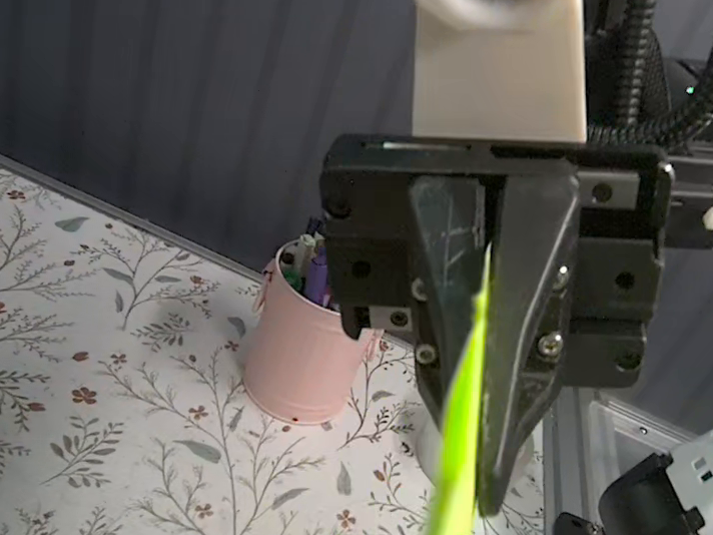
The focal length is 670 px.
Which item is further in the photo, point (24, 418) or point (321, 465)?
point (321, 465)

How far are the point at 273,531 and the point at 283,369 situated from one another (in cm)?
11.9

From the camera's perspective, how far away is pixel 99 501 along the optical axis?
46.6 centimetres

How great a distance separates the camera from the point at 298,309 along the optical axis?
52.0cm

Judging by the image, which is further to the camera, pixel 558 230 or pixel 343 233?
pixel 343 233

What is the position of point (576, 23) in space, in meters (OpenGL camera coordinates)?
(0.053, 0.054, -0.159)

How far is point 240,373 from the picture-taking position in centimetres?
60.1

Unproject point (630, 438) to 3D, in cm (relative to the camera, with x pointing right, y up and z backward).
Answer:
(30.9, -18.0, -70.7)

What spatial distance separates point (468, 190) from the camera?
0.611ft

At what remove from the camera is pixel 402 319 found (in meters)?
0.220

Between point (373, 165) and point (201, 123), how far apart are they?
0.567 metres

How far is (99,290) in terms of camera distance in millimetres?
625

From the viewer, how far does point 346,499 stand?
52.7 centimetres

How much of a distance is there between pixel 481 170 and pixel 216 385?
433mm

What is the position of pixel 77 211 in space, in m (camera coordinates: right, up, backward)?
(-0.256, 0.046, -0.703)

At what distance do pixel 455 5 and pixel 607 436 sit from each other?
0.637 m

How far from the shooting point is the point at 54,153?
0.792 meters

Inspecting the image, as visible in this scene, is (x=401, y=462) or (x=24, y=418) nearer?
(x=24, y=418)

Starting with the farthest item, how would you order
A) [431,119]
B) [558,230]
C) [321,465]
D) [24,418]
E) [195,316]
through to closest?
[195,316] → [321,465] → [24,418] → [431,119] → [558,230]

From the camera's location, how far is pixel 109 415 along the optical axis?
524 millimetres

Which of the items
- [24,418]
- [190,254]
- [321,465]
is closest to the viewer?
[24,418]

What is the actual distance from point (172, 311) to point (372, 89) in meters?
0.268

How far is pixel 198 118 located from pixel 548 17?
61.2 cm
